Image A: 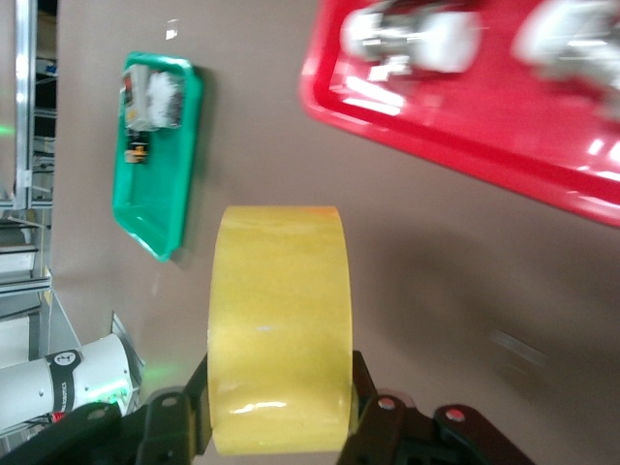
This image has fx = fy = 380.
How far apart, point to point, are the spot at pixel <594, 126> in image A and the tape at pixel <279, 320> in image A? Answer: 0.251 m
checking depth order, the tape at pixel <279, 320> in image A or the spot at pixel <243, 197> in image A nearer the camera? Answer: the tape at pixel <279, 320> in image A
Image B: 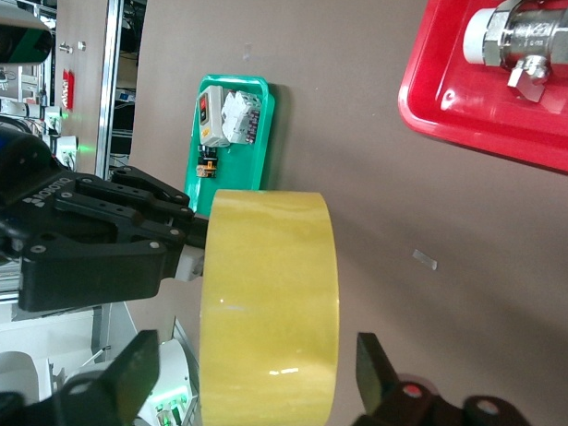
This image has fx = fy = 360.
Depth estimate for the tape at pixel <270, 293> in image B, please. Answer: 0.131 m
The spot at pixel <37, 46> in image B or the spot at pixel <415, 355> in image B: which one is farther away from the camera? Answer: the spot at pixel <415, 355> in image B
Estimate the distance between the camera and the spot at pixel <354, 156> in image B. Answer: 0.438 m
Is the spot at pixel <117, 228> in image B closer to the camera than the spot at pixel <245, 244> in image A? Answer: no
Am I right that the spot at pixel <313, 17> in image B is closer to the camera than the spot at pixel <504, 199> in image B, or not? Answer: no
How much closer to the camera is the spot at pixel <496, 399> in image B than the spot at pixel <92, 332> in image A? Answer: 0.940 m
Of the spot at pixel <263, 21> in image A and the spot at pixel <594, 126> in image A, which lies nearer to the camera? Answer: the spot at pixel <594, 126> in image A
